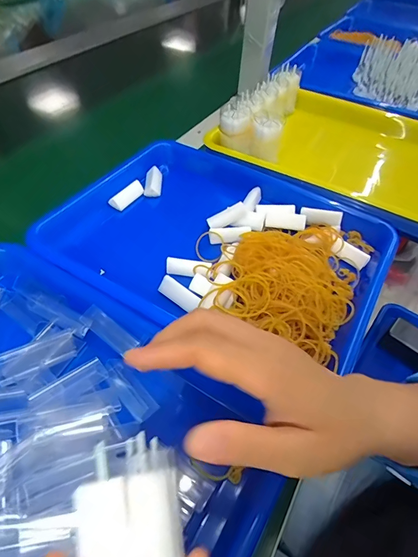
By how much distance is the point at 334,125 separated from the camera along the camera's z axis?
59.2 centimetres

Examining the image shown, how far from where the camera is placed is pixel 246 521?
233 mm

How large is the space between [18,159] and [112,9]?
2.706ft

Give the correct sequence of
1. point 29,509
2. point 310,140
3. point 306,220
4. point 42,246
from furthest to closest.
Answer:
point 310,140 > point 306,220 > point 42,246 > point 29,509

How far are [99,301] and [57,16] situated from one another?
1.77 m

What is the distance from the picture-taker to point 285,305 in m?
0.30

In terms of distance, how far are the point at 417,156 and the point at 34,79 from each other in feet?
6.68

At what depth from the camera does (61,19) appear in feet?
5.11

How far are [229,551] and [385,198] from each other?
25.11 inches

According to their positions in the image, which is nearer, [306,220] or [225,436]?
[225,436]

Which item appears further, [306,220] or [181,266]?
[306,220]

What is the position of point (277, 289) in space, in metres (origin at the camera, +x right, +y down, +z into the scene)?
(0.061, 0.010, 0.314)

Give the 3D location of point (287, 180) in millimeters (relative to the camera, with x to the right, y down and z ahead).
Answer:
(96, -119, 427)

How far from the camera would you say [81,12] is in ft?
5.09

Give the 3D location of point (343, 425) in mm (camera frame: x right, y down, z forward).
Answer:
(70, 77, 184)

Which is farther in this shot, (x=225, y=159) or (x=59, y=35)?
(x=59, y=35)

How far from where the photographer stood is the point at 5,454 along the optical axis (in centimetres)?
23.4

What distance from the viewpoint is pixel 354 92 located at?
27.77 inches

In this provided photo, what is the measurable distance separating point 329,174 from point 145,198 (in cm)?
40.1

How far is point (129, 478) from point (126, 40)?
2073mm

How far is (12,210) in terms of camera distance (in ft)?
4.49

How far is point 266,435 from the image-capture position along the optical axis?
0.18m

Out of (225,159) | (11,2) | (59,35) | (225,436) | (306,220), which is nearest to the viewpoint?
(225,436)
